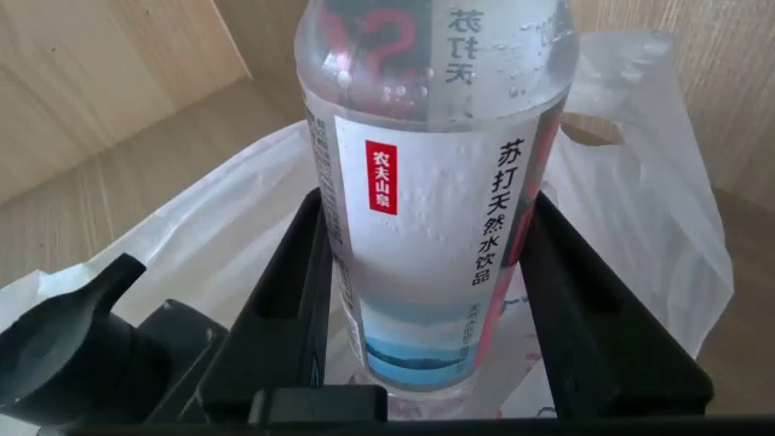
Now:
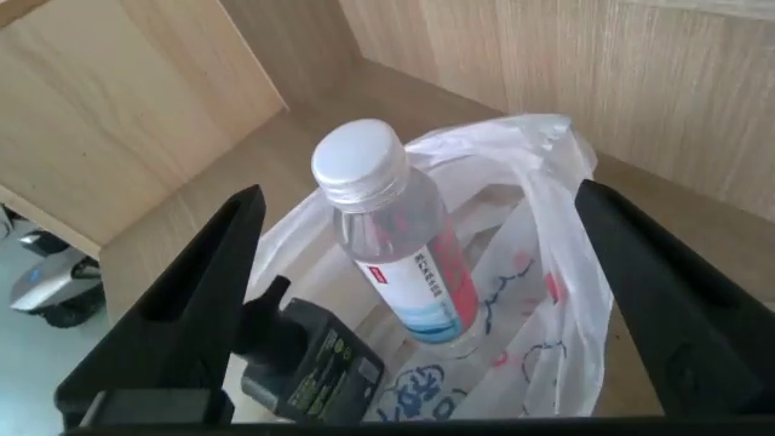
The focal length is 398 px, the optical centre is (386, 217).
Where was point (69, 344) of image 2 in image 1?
out of view
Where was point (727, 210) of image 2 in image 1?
out of view
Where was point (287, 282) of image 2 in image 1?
[140, 268]
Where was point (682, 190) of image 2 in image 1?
[750, 205]
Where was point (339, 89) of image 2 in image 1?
hidden
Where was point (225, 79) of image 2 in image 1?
[174, 24]
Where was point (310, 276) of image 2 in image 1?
[228, 272]
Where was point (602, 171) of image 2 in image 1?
hidden
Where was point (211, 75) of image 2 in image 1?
[155, 16]
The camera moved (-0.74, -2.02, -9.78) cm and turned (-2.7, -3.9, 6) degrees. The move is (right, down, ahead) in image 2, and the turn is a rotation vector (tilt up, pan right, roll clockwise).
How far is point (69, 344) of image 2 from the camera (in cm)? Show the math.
Same point in image 1: out of view, so can't triangulate
Depth by eye ~ 152.7 cm
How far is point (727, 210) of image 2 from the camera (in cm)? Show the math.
Same point in image 1: out of view, so can't triangulate
Depth by eye ~ 29.8 cm
